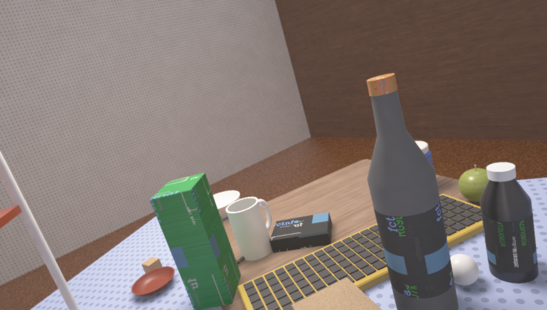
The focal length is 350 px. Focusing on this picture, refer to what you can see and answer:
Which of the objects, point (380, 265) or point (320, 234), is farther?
point (320, 234)

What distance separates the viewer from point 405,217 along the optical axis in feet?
1.287

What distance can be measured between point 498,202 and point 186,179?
0.447 m

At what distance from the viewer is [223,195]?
0.994 metres

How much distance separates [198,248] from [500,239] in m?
0.418

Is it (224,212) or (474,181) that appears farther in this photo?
(224,212)

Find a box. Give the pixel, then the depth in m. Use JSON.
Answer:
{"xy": [302, 232], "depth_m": 0.675}

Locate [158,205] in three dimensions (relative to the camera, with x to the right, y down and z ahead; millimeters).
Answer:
(-175, 77, 536)

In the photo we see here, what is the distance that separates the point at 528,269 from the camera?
444 millimetres

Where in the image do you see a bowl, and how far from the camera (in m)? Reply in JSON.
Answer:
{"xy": [153, 281], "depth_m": 0.711}

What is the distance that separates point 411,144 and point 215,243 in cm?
33.9

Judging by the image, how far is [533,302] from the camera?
419mm

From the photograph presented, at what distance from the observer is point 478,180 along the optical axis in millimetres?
629

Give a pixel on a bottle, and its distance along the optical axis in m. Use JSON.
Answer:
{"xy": [508, 226], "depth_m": 0.432}

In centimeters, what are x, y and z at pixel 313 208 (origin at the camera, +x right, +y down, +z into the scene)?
(9.5, 12.5, 83.0)

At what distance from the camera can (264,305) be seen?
528 mm

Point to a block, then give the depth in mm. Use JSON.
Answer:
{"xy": [151, 264], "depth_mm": 736}

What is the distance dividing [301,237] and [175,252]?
235 millimetres

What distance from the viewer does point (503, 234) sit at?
439 mm

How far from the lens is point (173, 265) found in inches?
29.95

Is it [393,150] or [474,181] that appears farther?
[474,181]
